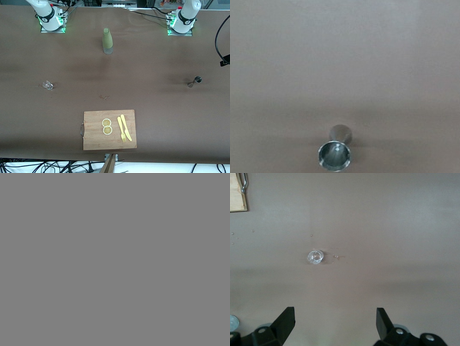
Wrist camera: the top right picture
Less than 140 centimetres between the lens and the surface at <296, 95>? Yes.
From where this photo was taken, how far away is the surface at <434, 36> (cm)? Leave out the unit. 56.5
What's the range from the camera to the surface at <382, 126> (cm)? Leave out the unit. 59.3
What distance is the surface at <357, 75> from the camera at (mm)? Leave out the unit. 582
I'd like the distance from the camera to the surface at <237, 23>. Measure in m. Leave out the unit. 0.582
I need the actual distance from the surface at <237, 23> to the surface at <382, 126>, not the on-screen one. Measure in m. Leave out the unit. 0.291
